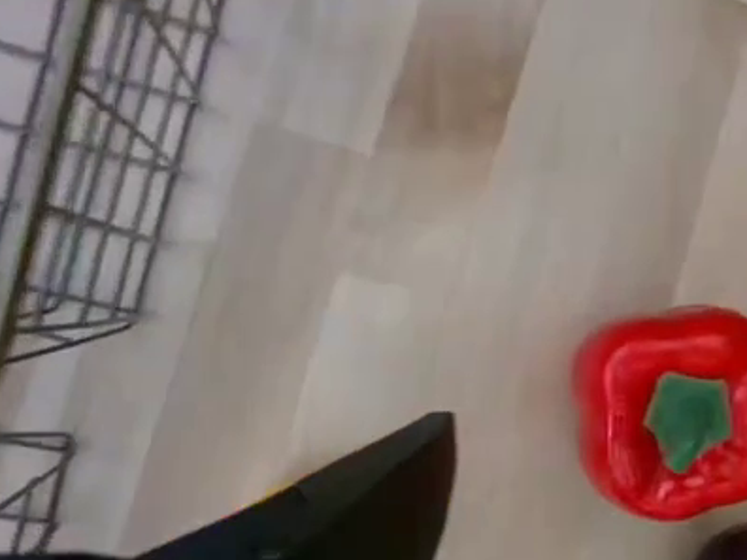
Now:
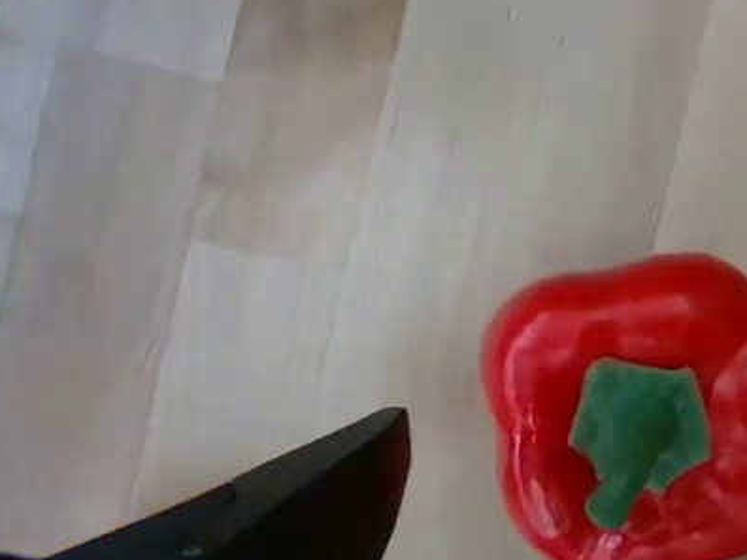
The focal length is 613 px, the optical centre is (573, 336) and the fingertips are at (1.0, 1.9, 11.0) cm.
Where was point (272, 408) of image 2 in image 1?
[394, 397]
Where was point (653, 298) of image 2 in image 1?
[702, 336]
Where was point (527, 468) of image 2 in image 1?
[616, 439]
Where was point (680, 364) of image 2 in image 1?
[717, 377]
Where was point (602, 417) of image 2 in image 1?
[666, 409]
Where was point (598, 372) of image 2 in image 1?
[666, 380]
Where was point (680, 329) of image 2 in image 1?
[717, 355]
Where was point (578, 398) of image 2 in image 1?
[651, 396]
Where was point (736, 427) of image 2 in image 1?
out of view
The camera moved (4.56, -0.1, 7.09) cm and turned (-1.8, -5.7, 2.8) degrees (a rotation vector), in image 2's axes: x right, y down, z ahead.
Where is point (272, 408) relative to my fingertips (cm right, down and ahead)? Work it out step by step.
In image 1: (394, 397)
Lens distortion: small
Corrected for the turn = (394, 397) rotated by (1.8, 5.7, -2.8) degrees = (462, 383)
Parallax in x = 462 - 272 = 190 px
Pixels from centre = 462 - 573 = -111 px
Depth = (focal length * move right - pixels from centre * move ahead) / parallax = (613 * 4.56 - (-111) * 7.09) / 190 = (2795.28 - (-786.99)) / 190 = 3582.27 / 190 = 18.9 cm
Right of the camera = (x - centre x) * depth / focal length = (272 - 573) * 18.9 / 613 = -9.3 cm
Down from the camera = (y - centre y) * depth / focal length = (408 - 336) * 18.9 / 613 = 2.2 cm
Offset = (right, down, depth) - fingertips = (-9.3, 2.2, 18.9) - (1.0, 1.9, 11.0) = (-10.3, 0.3, 7.9) cm
Would the fingertips close on that exact spot? no
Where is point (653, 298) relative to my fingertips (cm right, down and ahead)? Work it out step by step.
In image 1: (702, 336)
Lens distortion: small
Corrected for the turn = (702, 336) rotated by (1.8, 5.7, -2.8) degrees = (767, 308)
Parallax in x = 767 - 653 = 114 px
Pixels from centre = 767 - 573 = 194 px
Depth = (focal length * move right - pixels from centre * move ahead) / parallax = (613 * 4.56 - 194 * 7.09) / 114 = (2795.28 - 1375.46) / 114 = 1419.82 / 114 = 12.5 cm
Right of the camera = (x - centre x) * depth / focal length = (653 - 573) * 12.5 / 613 = 1.6 cm
Down from the camera = (y - centre y) * depth / focal length = (298 - 336) * 12.5 / 613 = -0.8 cm
Offset = (right, down, depth) - fingertips = (1.6, -0.8, 12.5) - (1.0, 1.9, 11.0) = (0.6, -2.7, 1.5) cm
Would the fingertips close on that exact spot? no
